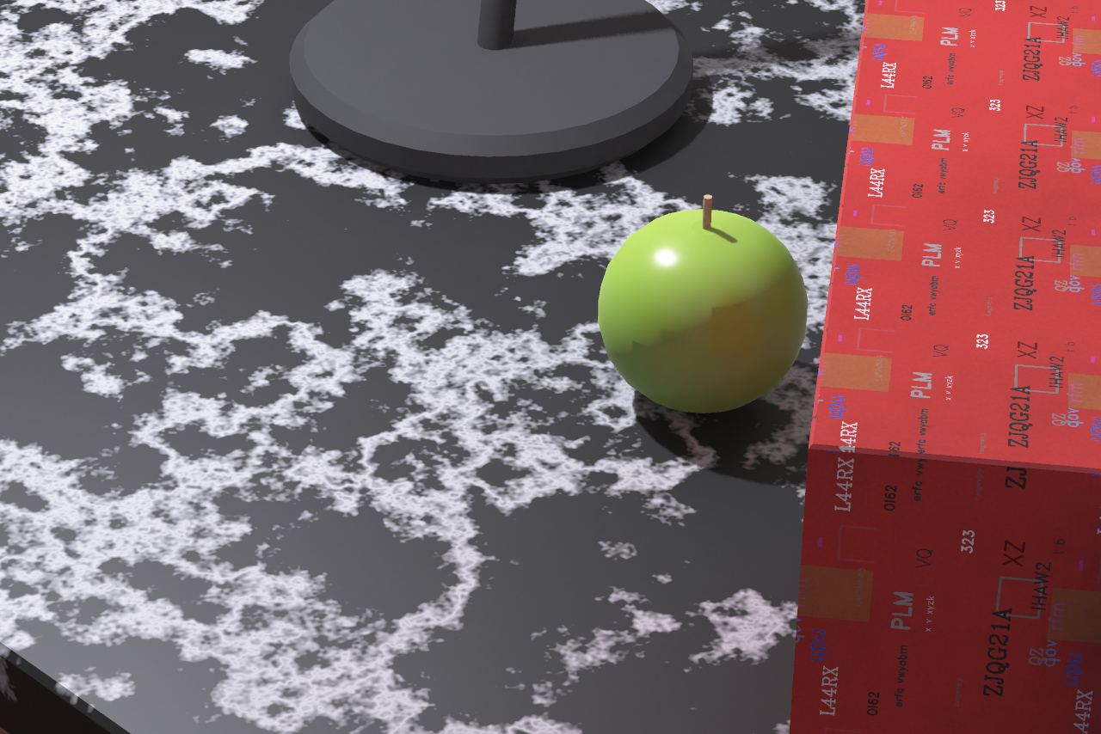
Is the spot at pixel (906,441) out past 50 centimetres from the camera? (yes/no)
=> yes
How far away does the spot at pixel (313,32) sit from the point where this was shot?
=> 114.6 centimetres
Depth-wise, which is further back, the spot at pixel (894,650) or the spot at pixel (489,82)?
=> the spot at pixel (489,82)
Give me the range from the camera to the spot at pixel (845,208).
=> 75.1 centimetres
